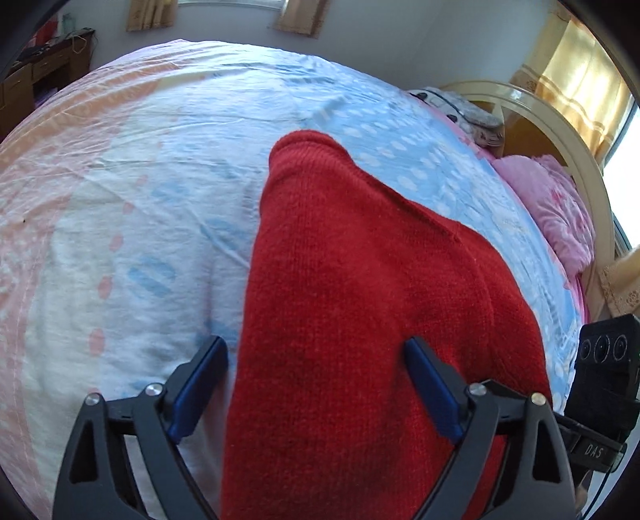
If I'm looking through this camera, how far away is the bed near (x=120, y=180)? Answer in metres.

0.139 m

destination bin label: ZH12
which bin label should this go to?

ZH12

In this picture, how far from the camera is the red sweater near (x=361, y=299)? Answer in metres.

0.097 m

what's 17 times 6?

102

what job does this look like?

Looks like handling or folding a red knit garment on a bed.

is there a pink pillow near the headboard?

Yes, there's a pink pillow by the headboard.

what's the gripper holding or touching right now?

It doesn't look like it's gripping anything; the jaws are open over the red knit fabric.

